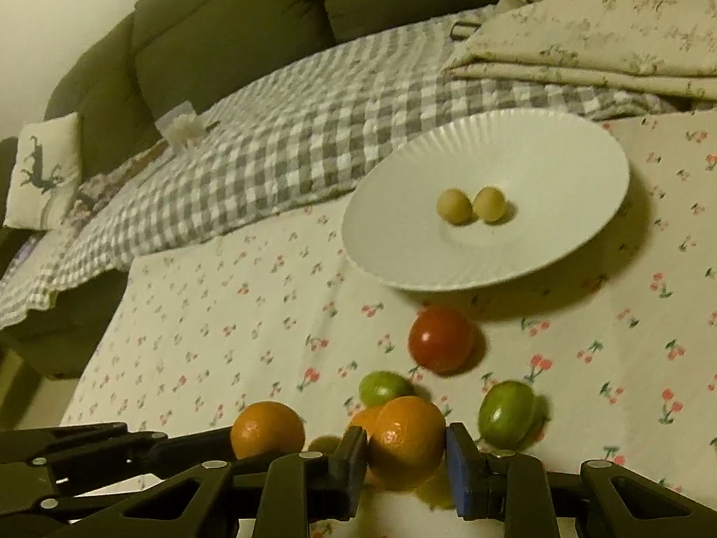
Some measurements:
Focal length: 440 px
Question: If you faced the camera, which of your ears, right or left, would be nearer to the white plate seen at [562, 171]?
Answer: left

Question: To move the white plate seen at [562, 171] toward the middle of the image, do I slide it left or right?
Answer: left

